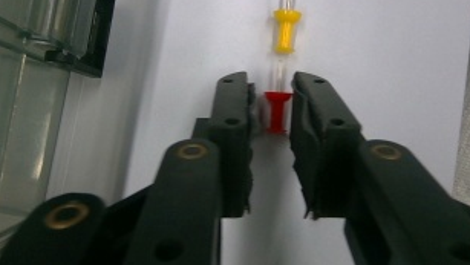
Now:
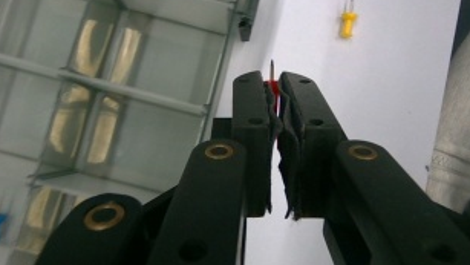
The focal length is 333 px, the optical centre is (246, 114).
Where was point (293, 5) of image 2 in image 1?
[187, 3]
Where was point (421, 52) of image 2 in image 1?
[418, 69]
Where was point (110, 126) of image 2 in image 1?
out of view
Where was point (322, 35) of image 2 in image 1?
[242, 54]
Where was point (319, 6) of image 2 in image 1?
[234, 2]
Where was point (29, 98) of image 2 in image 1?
out of view
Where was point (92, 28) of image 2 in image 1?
out of view
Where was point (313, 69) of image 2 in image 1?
hidden
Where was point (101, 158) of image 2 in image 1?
out of view
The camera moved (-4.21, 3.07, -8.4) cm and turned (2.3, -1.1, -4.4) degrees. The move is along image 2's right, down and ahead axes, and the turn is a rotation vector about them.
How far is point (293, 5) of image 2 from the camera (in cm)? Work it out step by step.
Same point in image 1: (187, 3)
Lens distortion: small
Without the rotation = (187, 3) rotated by (-2.3, 1.1, 4.4) degrees = (202, 14)
Shift in x = 202 − 293 = -91 px
Pixels from centre = 202 − 246 = -44 px
Depth = (focal length × move right − pixels from centre × move ahead) ÷ shift = (333 × (-4.21) − (-44) × (-8.4)) ÷ (-91) = (-1401.93 − 369.6) ÷ (-91) = -1771.53 ÷ (-91) = 19.5 cm
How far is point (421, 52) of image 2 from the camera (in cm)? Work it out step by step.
Same point in image 1: (418, 69)
Lens distortion: small
Without the rotation = (418, 69) rotated by (-2.3, 1.1, 4.4) degrees = (428, 96)
Shift in y = 96 − 52 = 44 px
Pixels from centre = 96 − 114 = -18 px
Depth = (focal length × move down − pixels from centre × move ahead) ÷ shift = (333 × 3.07 − (-18) × (-8.4)) ÷ 44 = (1022.31 − 151.2) ÷ 44 = 871.11 ÷ 44 = 19.8 cm
